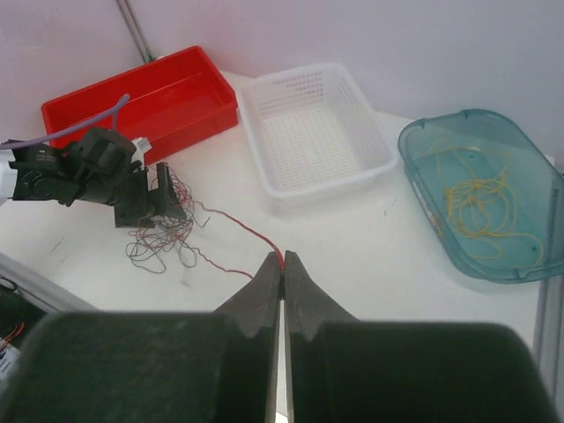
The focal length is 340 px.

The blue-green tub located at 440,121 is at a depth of seventy-four centimetres.
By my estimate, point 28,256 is seventy-one centimetres from the camera.
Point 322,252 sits sixty-eight centimetres from the camera.
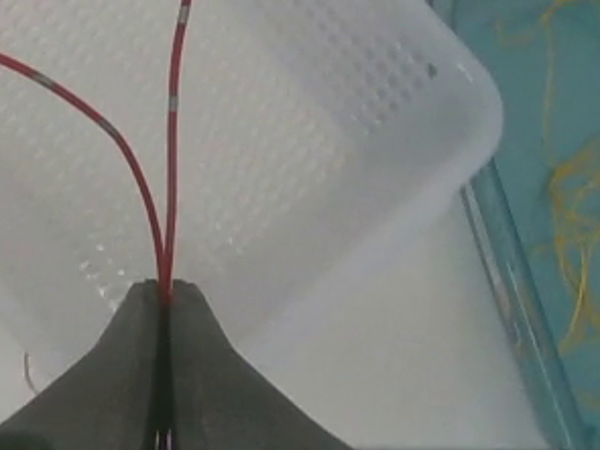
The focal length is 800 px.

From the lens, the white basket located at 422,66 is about forty-five centimetres away.
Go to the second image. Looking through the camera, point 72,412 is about eight centimetres away.
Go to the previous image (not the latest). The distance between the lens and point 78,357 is three centimetres.
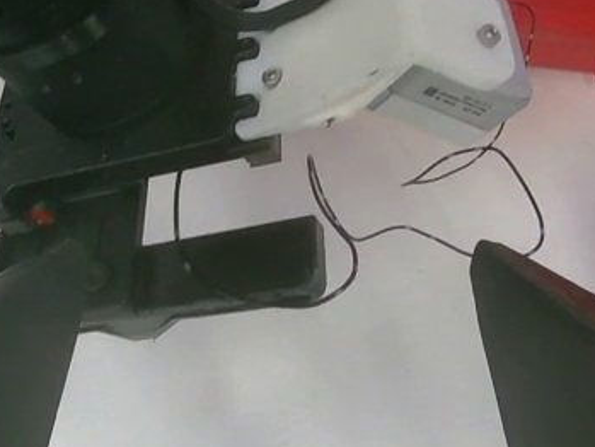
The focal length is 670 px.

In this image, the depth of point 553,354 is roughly eleven centimetres.
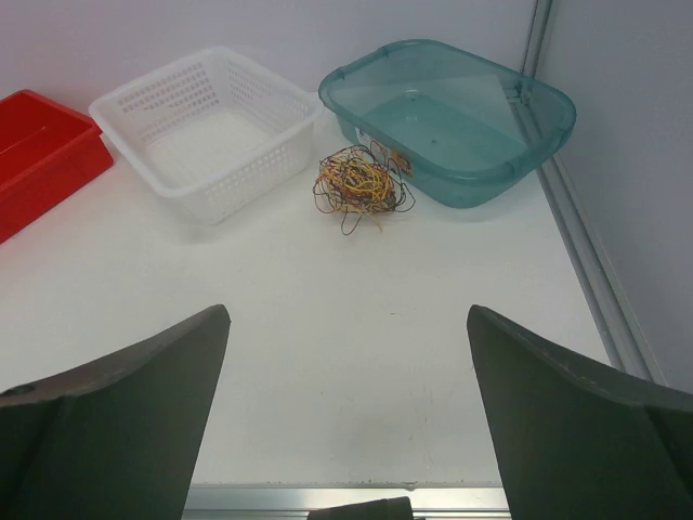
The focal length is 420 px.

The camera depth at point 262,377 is forty-nine centimetres.
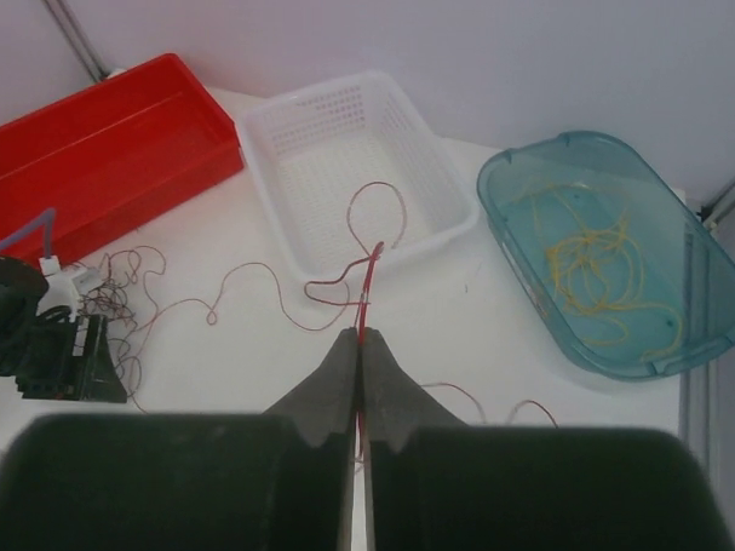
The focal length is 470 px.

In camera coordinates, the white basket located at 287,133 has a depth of seventy-nine centimetres.
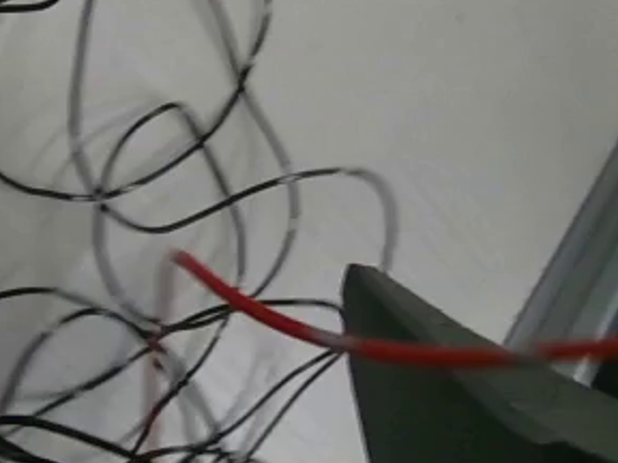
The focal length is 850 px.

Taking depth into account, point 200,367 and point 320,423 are five centimetres apart.
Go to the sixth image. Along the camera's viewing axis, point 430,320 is thirteen centimetres out.
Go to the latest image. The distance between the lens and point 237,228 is twenty-one centimetres.
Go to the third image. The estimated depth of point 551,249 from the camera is forty-two centimetres.
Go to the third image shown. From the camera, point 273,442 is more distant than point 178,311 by twenty centimetres.
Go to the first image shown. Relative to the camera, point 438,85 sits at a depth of seventy-five centimetres.
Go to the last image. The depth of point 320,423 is twenty-three centimetres.
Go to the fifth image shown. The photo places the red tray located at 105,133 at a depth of eighty-seven centimetres.
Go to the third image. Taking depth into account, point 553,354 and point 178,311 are ten centimetres apart.
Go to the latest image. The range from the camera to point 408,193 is twenty-five centimetres.
